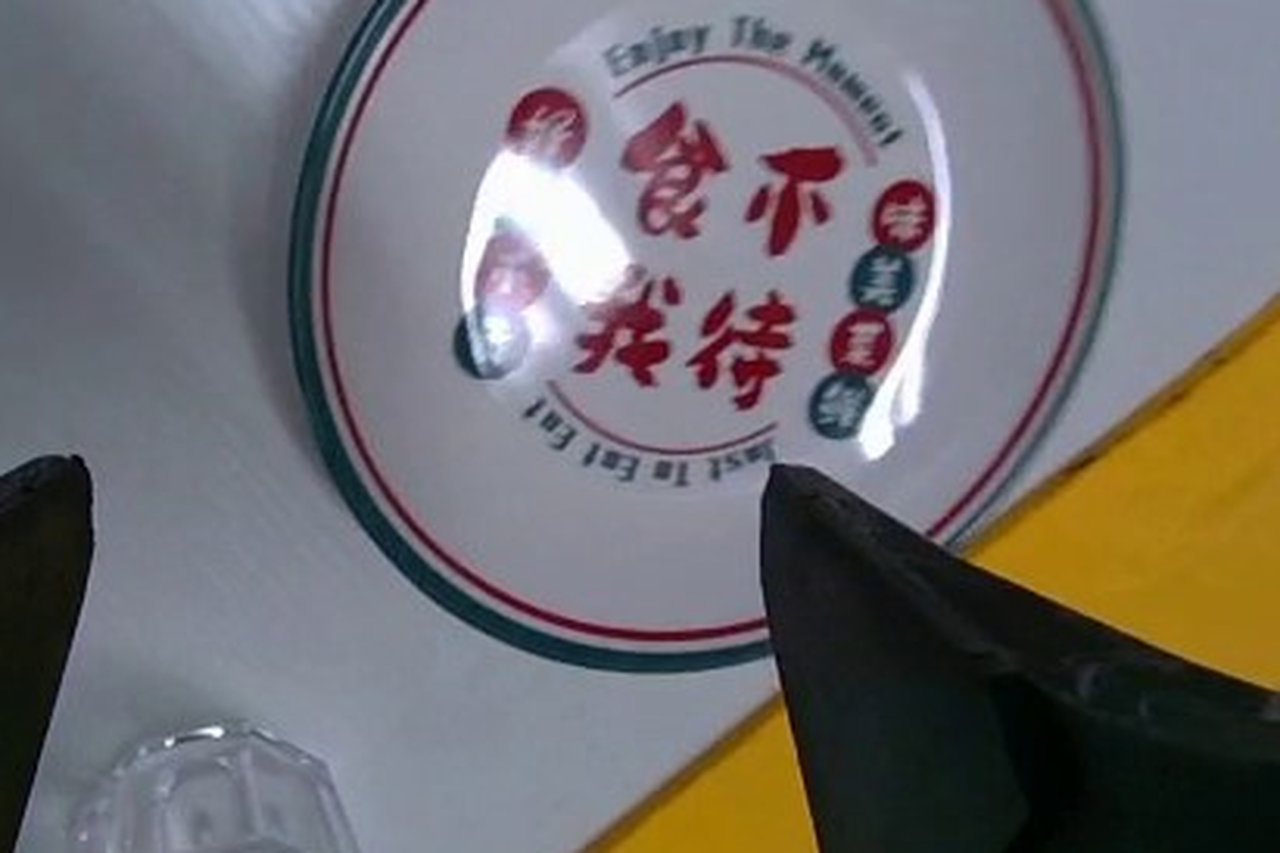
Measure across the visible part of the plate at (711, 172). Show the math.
True size ≈ 20.5 cm
Opposite edges: (319, 440), (1087, 2)
Apparent size = √((1087 − 319)² + (440 − 2)²) = 884 px
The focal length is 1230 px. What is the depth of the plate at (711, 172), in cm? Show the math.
Depth = focal length × true size ÷ apparent size = 1230 × 20.5 ÷ 884 = 28.5 cm
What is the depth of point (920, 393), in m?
0.314
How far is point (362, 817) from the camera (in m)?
0.315
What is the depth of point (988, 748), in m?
0.083
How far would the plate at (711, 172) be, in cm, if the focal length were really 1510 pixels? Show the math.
Depth = focal length × true size ÷ apparent size = 1510 × 20.5 ÷ 884 = 35.0 cm
